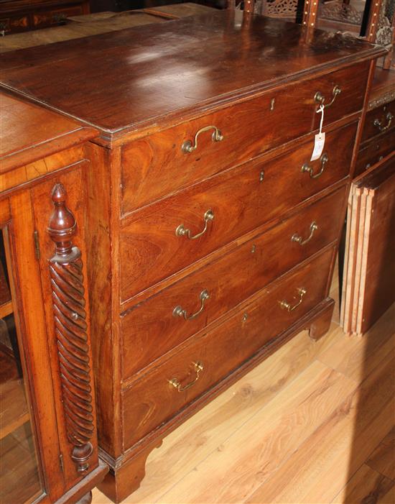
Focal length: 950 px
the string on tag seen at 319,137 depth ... 2.57 m
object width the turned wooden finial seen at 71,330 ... 0.07 m
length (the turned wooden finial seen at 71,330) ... 0.65 m
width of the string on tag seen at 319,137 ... 0.03 m
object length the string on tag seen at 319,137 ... 0.15 m
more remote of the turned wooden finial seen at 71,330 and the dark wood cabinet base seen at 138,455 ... the dark wood cabinet base
